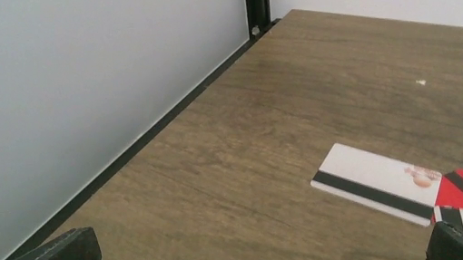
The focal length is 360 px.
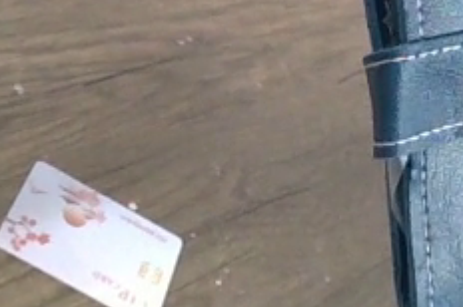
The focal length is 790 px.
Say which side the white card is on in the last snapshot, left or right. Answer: left
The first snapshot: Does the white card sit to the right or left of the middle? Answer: right
